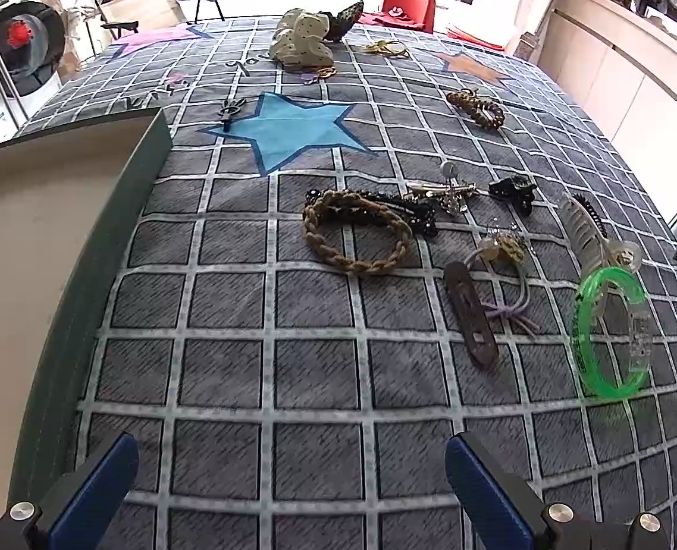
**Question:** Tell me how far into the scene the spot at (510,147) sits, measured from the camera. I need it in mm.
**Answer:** approximately 310 millimetres

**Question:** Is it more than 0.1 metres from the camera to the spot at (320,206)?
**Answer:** yes

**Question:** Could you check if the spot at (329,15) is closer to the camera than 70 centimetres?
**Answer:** yes

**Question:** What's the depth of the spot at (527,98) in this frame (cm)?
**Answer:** approximately 42.0 centimetres

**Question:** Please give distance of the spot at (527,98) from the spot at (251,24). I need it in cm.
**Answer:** approximately 43.7 centimetres

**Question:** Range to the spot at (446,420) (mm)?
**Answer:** approximately 154 millimetres

